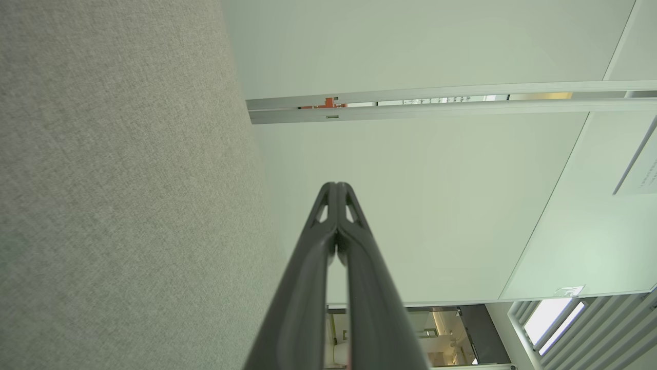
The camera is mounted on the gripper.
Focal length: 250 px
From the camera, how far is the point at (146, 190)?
Roughly 18.2 cm.
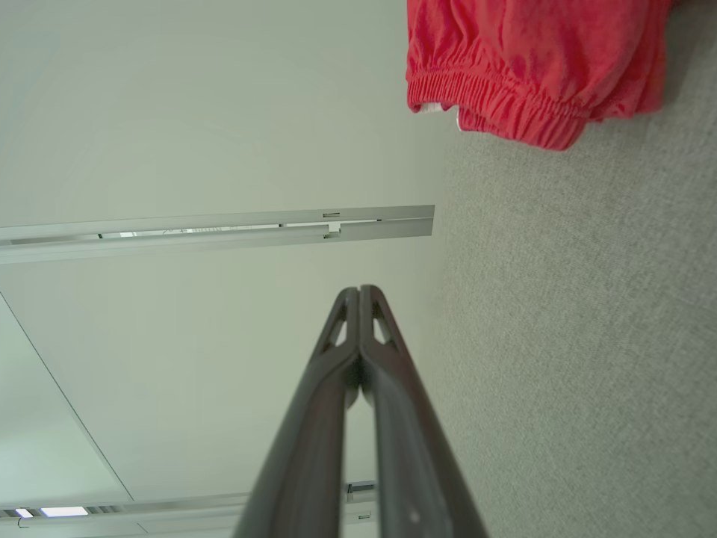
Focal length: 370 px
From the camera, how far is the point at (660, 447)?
Roughly 14.8 cm.
